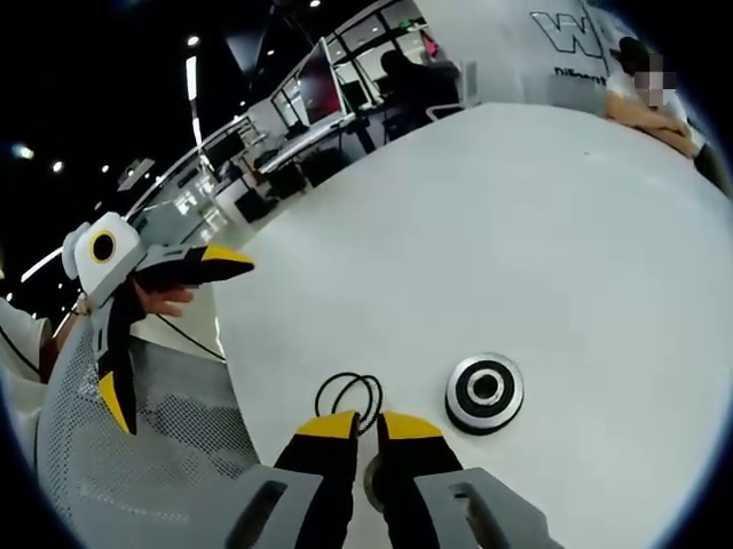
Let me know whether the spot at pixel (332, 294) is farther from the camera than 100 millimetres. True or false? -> True.
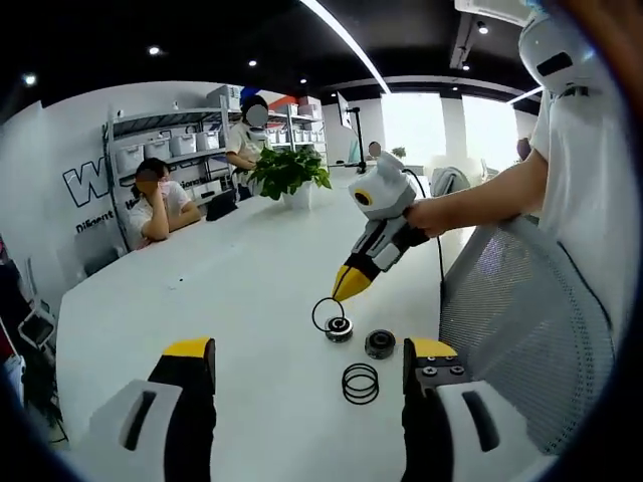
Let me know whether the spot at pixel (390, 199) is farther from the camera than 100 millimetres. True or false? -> True.
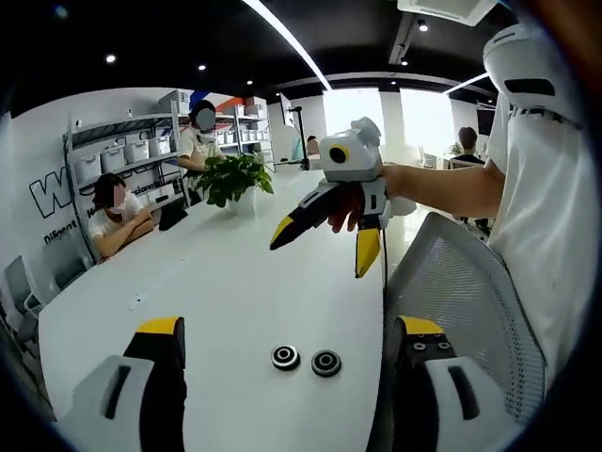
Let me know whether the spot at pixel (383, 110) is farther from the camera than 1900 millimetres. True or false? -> True.
